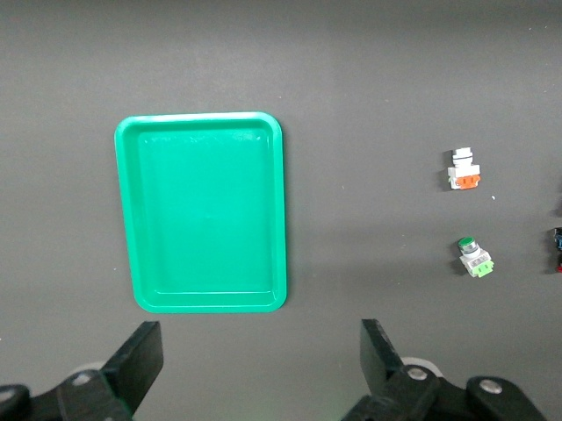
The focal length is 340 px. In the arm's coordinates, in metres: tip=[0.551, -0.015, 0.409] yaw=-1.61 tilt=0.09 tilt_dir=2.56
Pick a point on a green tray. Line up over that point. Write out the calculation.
Green tray: pixel (278, 210)
Going straight down, the gripper lands at: (289, 210)
Error right in the picture ≈ -0.016 m
Error up in the picture ≈ 0.004 m
Picture right, in the arm's axes = (cos(yaw), sin(yaw)) = (cos(-1.61), sin(-1.61)) = (-0.039, -0.999)
Picture up, in the arm's axes = (-sin(yaw), cos(yaw)) = (0.999, -0.039)
Move = error right × picture right + error up × picture up = -0.016 × (-0.039, -0.999) + 0.004 × (0.999, -0.039) = (0.005, 0.016) m
Target = tip + move = (0.551, -0.015) + (0.005, 0.016) = (0.556, 0.001) m
Distance to move = √(0.005² + 0.016²) = 0.017 m
Already lined up (within 0.02 m)? 0.017 < 0.02, so yes
